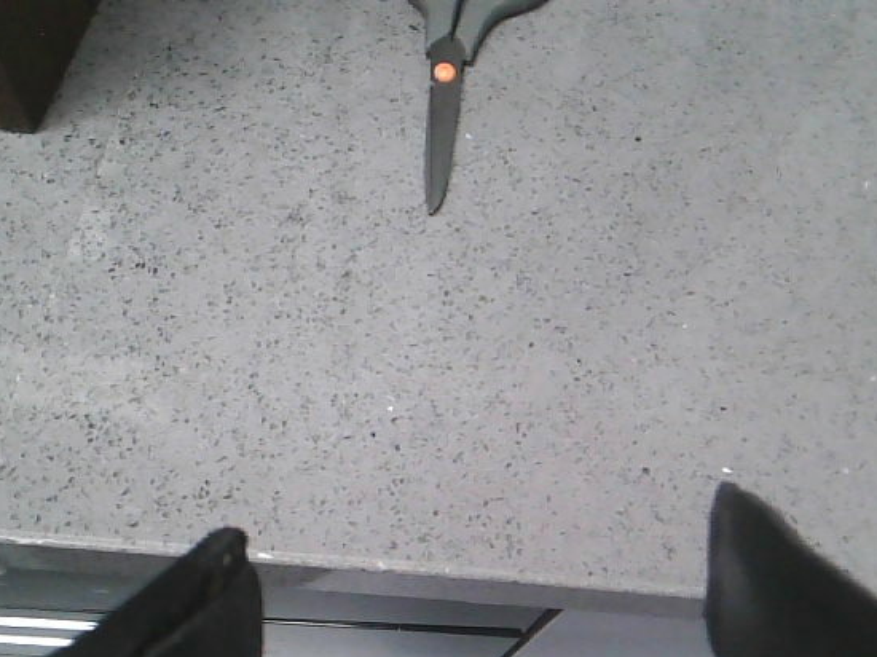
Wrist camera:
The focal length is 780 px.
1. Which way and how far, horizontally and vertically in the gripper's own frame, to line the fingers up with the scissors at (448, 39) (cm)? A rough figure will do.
2 centimetres to the left; 8 centimetres up
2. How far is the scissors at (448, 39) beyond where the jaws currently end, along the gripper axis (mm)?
320 millimetres
